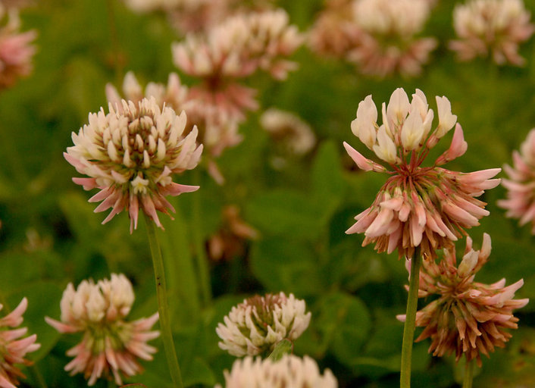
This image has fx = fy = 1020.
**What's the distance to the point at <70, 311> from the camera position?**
Maybe 7.1 in.

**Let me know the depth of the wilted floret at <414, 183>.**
It's roughly 6.1 in from the lens.

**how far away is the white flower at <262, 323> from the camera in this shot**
Depth: 6.6 in.

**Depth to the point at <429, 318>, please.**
Estimated at 6.4 in.

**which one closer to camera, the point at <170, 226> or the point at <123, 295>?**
That would be the point at <123, 295>.

